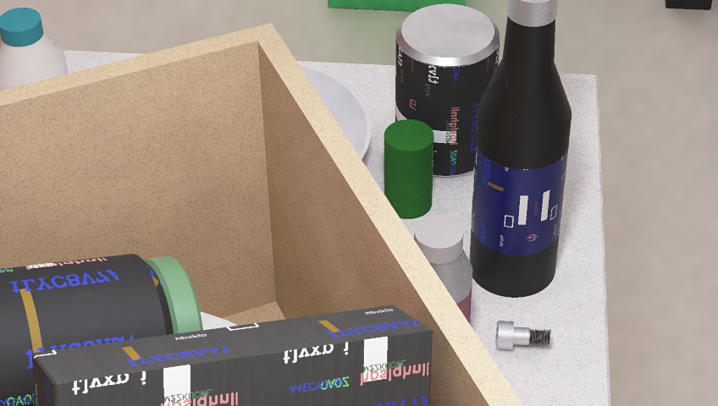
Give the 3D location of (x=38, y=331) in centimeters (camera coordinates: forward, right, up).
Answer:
(67.9, -14.5, -5.8)

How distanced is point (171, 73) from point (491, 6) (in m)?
1.75

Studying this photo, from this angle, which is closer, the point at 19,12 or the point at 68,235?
the point at 68,235

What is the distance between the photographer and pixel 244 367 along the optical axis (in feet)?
2.12

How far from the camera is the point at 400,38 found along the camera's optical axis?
3.479ft

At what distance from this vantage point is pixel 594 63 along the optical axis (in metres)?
2.43

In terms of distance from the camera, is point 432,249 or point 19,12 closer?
point 432,249

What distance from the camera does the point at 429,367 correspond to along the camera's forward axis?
2.256 ft

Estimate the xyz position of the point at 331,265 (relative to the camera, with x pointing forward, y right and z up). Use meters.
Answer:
(0.853, -0.016, -0.035)

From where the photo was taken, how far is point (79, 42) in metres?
2.49

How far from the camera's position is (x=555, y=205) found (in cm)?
97.8

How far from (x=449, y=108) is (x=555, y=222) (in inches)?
5.04

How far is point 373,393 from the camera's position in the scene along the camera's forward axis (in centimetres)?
67.8

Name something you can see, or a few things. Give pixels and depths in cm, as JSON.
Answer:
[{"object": "can", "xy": [445, 78], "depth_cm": 104.7}, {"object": "cylinder", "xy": [409, 167], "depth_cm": 104.8}]

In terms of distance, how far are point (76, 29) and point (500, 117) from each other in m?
1.71

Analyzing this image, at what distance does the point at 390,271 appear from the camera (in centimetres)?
74.8

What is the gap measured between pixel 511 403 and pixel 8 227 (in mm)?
360

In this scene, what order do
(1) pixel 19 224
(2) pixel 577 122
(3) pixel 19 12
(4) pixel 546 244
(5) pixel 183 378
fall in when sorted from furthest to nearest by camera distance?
(2) pixel 577 122 > (3) pixel 19 12 > (4) pixel 546 244 > (1) pixel 19 224 > (5) pixel 183 378
